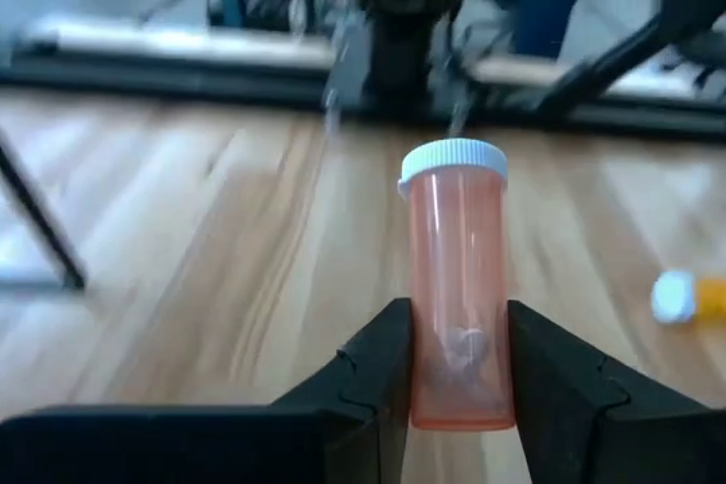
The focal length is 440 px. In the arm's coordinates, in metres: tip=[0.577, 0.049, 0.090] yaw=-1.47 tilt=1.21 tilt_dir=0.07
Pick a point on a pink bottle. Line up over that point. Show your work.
Pink bottle: pixel (455, 291)
Spot straight below the gripper: (465, 321)
Gap right in the image ≈ -0.005 m
Gap up in the image ≈ -0.004 m
Image right, in the arm's axes = (cos(yaw), sin(yaw)) = (cos(-1.47), sin(-1.47)) = (0.101, -0.995)
Image up, in the arm's axes = (-sin(yaw), cos(yaw)) = (0.995, 0.101)
Move = gap right × image right + gap up × image up = -0.005 × (0.101, -0.995) + (-0.004) × (0.995, 0.101) = (-0.004, 0.005) m
New position = tip + move = (0.577, 0.049) + (-0.004, 0.005) = (0.573, 0.054) m
Length of the move = √((-0.004)² + 0.005²) = 0.006 m
Lined up before moving (within 0.02 m)? 0.006 < 0.02, so yes
